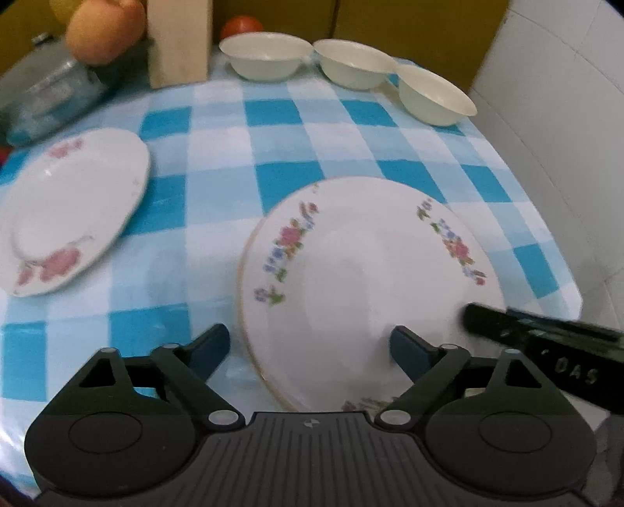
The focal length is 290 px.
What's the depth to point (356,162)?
That's 247 millimetres.
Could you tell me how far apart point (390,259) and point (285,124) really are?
roughly 170 millimetres
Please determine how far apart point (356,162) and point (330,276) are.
About 125 millimetres apart.
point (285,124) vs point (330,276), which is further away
The more distant is point (285,124).
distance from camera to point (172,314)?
About 156 millimetres from the camera.
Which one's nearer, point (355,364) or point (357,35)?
Looks like point (355,364).
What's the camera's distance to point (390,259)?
Looks like 185 millimetres.
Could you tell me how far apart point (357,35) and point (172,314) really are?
526 millimetres
